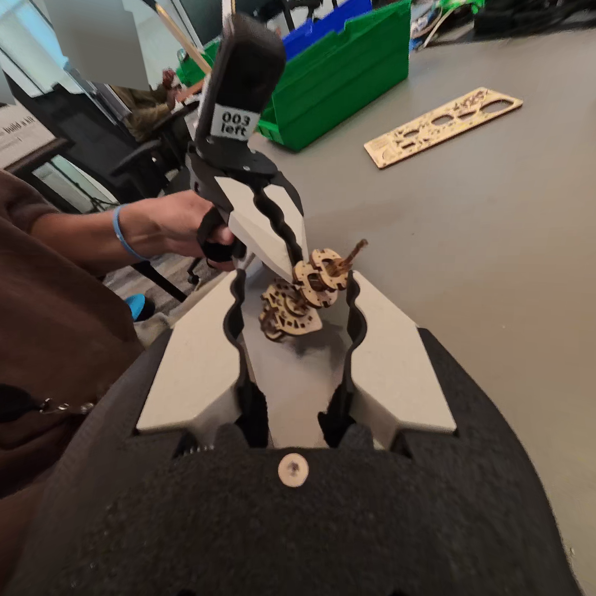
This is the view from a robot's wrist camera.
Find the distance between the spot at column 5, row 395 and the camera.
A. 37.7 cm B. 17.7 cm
B
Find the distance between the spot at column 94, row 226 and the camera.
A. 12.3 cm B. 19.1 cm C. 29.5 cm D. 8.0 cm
C
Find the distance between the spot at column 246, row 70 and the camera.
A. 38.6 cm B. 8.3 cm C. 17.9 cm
C
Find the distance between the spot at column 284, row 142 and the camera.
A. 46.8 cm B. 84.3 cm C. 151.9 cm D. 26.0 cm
A
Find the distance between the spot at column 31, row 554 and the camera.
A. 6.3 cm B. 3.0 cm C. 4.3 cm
C
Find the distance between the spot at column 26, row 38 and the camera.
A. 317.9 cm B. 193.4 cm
A
